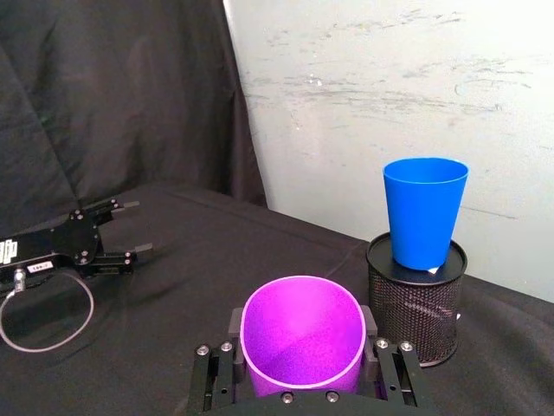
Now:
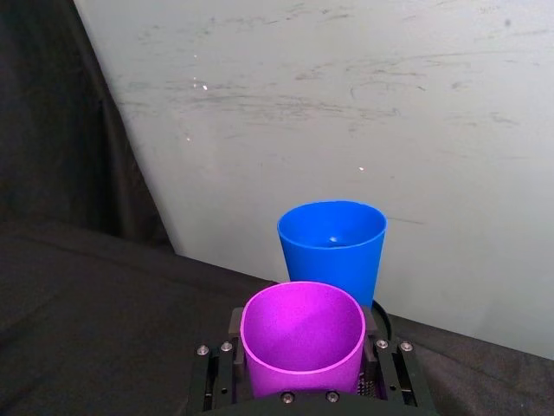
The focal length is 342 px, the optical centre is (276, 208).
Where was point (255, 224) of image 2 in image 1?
[348, 208]
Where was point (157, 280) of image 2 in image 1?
[270, 230]
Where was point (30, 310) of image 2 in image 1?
[177, 238]
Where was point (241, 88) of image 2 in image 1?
[352, 84]
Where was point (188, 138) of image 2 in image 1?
[298, 127]
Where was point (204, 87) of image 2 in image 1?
[319, 83]
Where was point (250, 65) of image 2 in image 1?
[363, 64]
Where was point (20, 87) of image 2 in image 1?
[177, 78]
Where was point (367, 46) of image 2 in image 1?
[476, 46]
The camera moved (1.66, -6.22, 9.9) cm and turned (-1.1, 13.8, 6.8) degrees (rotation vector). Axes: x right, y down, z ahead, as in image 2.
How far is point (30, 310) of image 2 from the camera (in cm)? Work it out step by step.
In image 1: (177, 238)
Lens distortion: small
With the camera's turn undone = (177, 238) rotated by (1.1, -13.8, -6.8) degrees = (84, 252)
Disparity in y = 252 - 310 = -58 px
Pixels from centre = 252 - 208 = 44 px
Depth = (focal length * move down - pixels from centre * move ahead) / disparity = (342 * (-6.22) - 44 * 9.9) / (-58) = (-2127.24 - 435.6) / (-58) = -2562.84 / (-58) = 44.2 cm
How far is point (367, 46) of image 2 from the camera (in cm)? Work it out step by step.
In image 1: (476, 46)
Lens distortion: small
With the camera's turn undone = (476, 46) rotated by (1.1, -13.8, -6.8) degrees = (361, 38)
Disparity in y = 38 - 46 = -8 px, too small to triangulate
Depth ≈ 49.0 cm
